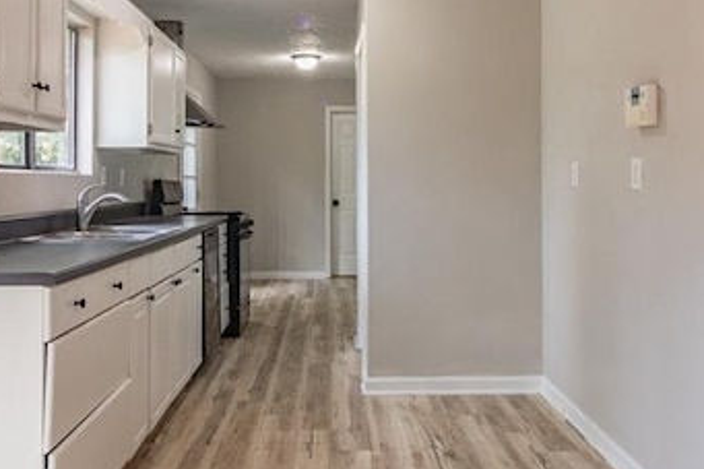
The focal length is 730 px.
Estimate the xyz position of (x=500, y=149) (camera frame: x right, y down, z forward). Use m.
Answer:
(0.78, -0.45, 3.94)

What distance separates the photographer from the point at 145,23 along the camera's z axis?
403cm

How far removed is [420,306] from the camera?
397 cm

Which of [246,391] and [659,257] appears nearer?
[659,257]

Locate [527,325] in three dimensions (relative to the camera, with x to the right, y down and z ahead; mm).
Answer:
(924, 482, 3989)

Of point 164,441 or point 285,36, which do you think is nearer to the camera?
point 164,441

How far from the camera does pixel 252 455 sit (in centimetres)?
298

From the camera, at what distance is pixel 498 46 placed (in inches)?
154

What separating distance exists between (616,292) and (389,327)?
52.0 inches

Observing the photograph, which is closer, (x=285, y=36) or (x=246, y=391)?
(x=246, y=391)

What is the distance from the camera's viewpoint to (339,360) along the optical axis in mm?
4770

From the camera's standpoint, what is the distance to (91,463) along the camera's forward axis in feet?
7.06

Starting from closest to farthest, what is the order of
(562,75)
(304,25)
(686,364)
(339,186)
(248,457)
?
1. (686,364)
2. (248,457)
3. (562,75)
4. (304,25)
5. (339,186)

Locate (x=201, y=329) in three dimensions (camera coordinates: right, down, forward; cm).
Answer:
(-89, 56, 422)

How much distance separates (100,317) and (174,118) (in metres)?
2.71

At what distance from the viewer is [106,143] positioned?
404 centimetres

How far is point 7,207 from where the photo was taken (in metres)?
2.95

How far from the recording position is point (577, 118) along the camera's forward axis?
3.37 metres

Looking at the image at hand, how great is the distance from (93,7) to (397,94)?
1598 millimetres

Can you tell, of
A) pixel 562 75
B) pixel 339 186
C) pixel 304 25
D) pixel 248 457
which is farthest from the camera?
pixel 339 186

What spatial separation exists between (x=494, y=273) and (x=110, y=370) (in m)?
2.24

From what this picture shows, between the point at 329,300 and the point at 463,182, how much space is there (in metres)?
3.55

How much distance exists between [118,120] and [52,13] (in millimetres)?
1482
